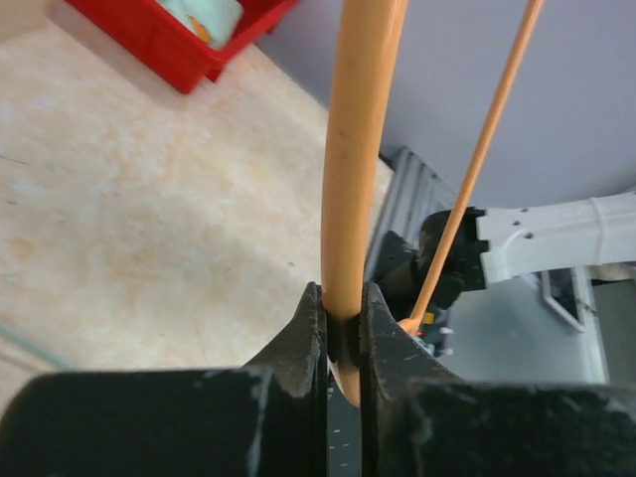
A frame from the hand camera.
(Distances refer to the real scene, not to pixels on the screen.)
Query: How far is pixel (434, 224) to pixel (616, 52)? Round it.
Result: About 0.39 meters.
Query: I'd like the distance from the camera to pixel (616, 52). Round it.
Result: It's roughly 0.56 meters from the lens.
Query: Okay, pixel (132, 79) versus pixel (112, 359): which one's closer to the camera?
Result: It's pixel (112, 359).
